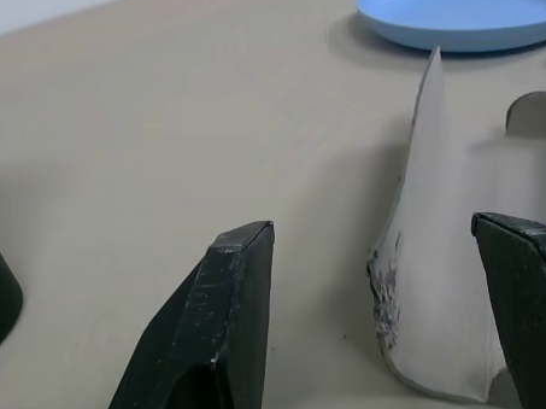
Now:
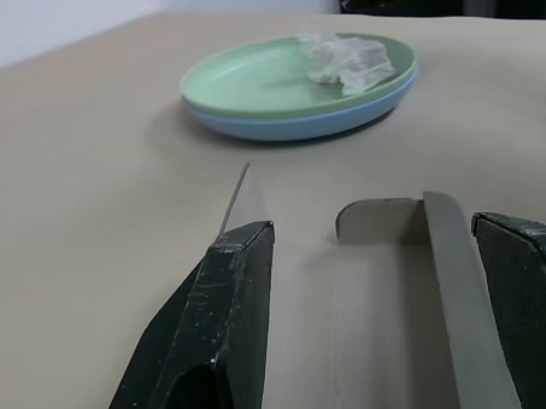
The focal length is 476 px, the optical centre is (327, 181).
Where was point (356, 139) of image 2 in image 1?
[525, 55]
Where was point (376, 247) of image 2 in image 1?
[544, 141]
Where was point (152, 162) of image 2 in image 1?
[329, 61]
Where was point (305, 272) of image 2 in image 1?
[474, 154]
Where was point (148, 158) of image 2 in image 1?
[325, 58]
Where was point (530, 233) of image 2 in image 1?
on the gripper
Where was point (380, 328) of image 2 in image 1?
[545, 202]
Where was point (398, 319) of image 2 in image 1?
out of view
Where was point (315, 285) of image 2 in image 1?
[483, 164]
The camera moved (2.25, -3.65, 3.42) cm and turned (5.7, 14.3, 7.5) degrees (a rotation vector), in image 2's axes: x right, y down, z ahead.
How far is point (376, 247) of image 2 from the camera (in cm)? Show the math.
In image 1: (544, 141)
Lens distortion: small
Without the rotation = (544, 141) rotated by (-5.7, -14.3, -7.5) degrees = (409, 171)
Disparity in y = 171 - 247 = -76 px
Pixels from centre = 171 - 181 = -10 px
Depth = (focal length · move down - pixels from centre · move ahead) / disparity = (476 · (-3.65) - (-10) · 3.42) / (-76) = (-1737.4 - (-34.2)) / (-76) = -1703.2 / (-76) = 22.4 cm
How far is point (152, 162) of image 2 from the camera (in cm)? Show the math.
In image 1: (329, 61)
Lens distortion: small
Without the rotation = (329, 61) rotated by (-5.7, -14.3, -7.5) degrees = (196, 116)
Disparity in y = 116 - 162 = -46 px
Pixels from centre = 116 - 181 = -65 px
Depth = (focal length · move down - pixels from centre · move ahead) / disparity = (476 · (-3.65) - (-65) · 3.42) / (-46) = (-1737.4 - (-222.3)) / (-46) = -1515.1 / (-46) = 32.9 cm
